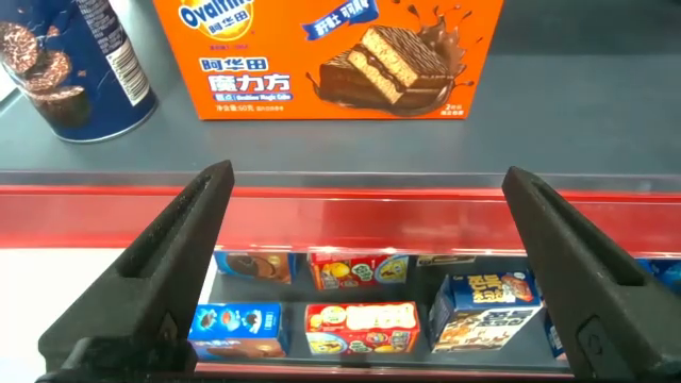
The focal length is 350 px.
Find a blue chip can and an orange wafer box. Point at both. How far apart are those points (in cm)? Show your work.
Blue chip can: at (75, 64), depth ≈ 18.9 cm
Orange wafer box: at (330, 59), depth ≈ 20.1 cm
Gap in the image plane ≈ 14.1 cm
Depth gap = 20.1 − 18.9 = 1.2 cm
Distance = √(gap in the image plane² + depth gap²) = √(14.1² + 1.2²) = 14.2 cm
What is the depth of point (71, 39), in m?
0.184
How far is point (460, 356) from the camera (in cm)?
52.6
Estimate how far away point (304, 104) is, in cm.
22.3
